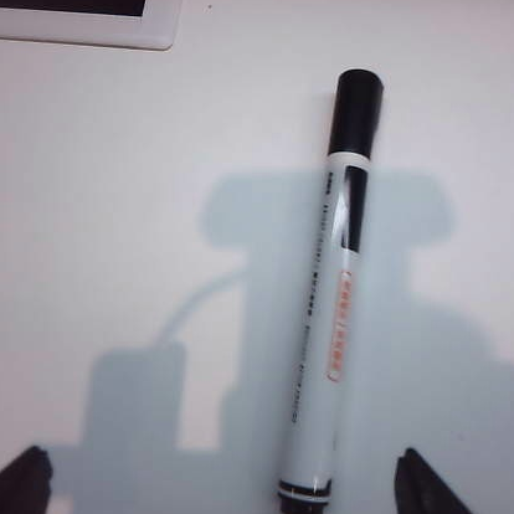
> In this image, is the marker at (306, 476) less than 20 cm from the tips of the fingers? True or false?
True
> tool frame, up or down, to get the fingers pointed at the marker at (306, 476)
Down
